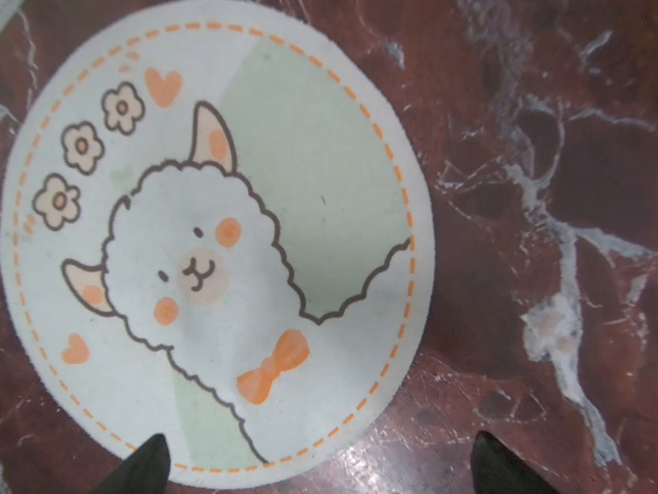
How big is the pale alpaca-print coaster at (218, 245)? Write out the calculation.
Real size ≈ 17.8 cm
Opposite edges: (22, 340), (410, 146)
Apparent size = √((410 - 22)² + (340 - 146)²) = 434 px
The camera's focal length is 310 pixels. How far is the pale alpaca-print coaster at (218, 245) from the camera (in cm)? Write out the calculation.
Depth = focal length × real size / apparent size = 310 × 17.8 / 434 = 12.7 cm
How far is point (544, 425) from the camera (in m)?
0.118
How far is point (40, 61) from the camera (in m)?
0.120
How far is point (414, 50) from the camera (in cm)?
10.6
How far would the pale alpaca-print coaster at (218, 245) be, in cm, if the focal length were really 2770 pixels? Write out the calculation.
Depth = focal length × real size / apparent size = 2770 × 17.8 / 434 = 113.6 cm
